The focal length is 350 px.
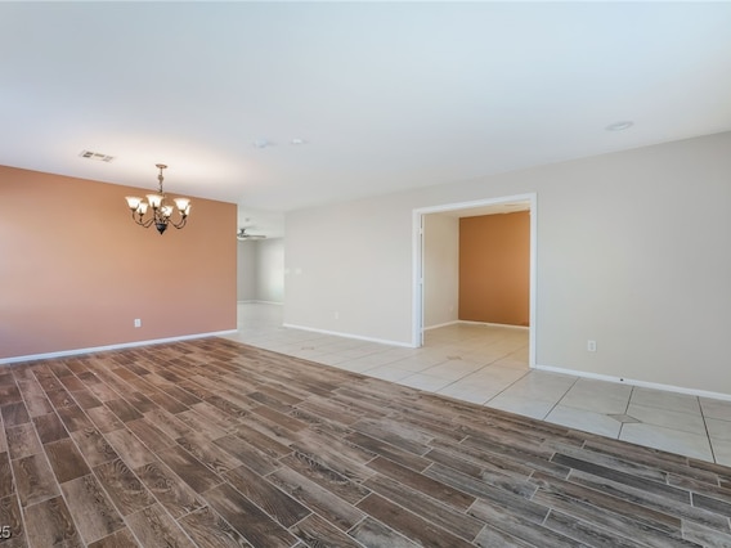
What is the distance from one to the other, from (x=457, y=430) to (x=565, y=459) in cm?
72

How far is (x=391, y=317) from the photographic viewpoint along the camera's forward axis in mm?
6016

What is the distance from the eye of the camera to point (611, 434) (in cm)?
276

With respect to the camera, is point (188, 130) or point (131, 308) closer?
point (188, 130)

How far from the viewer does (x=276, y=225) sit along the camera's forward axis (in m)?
10.0

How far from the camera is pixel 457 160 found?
168 inches

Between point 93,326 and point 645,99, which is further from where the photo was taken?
point 93,326

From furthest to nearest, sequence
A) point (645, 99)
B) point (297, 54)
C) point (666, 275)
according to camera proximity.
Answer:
1. point (666, 275)
2. point (645, 99)
3. point (297, 54)

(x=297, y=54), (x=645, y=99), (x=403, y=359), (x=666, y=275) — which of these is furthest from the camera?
(x=403, y=359)

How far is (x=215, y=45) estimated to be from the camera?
6.69ft

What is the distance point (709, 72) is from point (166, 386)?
17.4ft

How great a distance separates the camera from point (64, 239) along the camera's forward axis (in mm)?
4836

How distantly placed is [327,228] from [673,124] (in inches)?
204

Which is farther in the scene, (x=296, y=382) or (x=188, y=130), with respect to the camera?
(x=296, y=382)

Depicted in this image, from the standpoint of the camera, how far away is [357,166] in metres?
4.48

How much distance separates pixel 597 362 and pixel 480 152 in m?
2.78

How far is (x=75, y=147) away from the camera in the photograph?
365cm

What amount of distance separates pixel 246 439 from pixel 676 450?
120 inches

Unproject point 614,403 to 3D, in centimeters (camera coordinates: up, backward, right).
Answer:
(-123, -340, 236)

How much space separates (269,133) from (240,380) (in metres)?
2.69

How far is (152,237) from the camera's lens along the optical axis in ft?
18.7

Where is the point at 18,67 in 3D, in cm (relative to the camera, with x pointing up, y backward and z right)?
(137, -220, -231)

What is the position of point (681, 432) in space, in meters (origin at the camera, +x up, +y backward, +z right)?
(-1.23, -2.80, 2.44)
